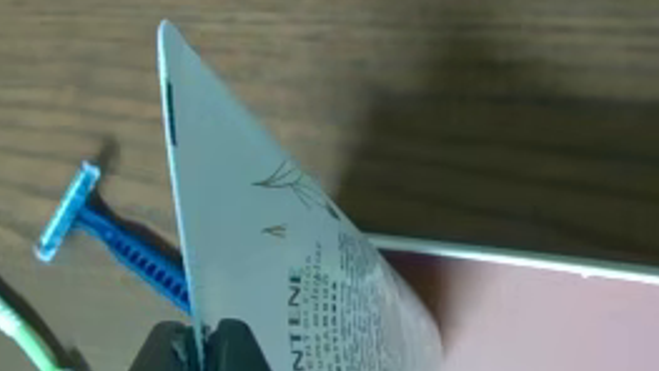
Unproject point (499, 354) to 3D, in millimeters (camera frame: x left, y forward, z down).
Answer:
(-56, 300, 57)

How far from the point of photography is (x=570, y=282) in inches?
11.63

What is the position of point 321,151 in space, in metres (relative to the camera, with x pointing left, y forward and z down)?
(0.004, 0.317, -0.013)

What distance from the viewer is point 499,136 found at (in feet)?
0.995

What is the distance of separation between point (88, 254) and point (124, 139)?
2.00 inches

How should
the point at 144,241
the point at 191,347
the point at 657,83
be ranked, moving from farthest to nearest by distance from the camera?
the point at 144,241 → the point at 657,83 → the point at 191,347

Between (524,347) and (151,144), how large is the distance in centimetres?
15.9

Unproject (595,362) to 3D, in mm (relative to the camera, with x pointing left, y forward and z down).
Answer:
(-85, 293, 57)

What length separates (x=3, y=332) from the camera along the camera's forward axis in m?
0.344

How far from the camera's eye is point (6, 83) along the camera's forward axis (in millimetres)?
351

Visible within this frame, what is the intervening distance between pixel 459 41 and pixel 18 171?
0.195 metres

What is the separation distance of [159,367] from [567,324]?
23.4 centimetres

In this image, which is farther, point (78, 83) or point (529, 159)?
point (78, 83)

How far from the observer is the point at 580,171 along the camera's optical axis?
0.297 metres

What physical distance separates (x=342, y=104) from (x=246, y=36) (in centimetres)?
4.9

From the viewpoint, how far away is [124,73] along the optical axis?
338 millimetres

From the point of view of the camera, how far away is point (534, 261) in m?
0.294

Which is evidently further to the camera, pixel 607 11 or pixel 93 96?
pixel 93 96

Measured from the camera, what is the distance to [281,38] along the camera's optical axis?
32.3cm

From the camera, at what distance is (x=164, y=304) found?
1.077 feet

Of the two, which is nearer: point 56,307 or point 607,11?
point 607,11

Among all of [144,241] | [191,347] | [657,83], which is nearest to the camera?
[191,347]

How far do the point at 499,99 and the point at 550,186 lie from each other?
0.035 m
